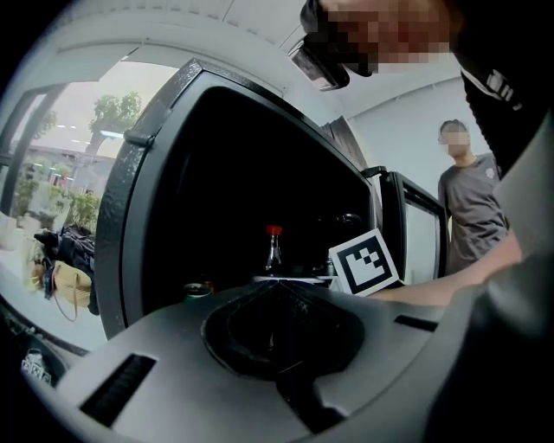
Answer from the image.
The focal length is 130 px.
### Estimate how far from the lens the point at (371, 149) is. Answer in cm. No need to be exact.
Approx. 129 cm

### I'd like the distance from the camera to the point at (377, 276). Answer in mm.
Approx. 143 mm

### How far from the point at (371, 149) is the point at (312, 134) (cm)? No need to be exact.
Approx. 179 cm

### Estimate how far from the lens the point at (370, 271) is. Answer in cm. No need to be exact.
Approx. 15 cm

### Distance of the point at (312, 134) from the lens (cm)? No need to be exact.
Approx. 13 cm

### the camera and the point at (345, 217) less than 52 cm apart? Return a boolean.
True

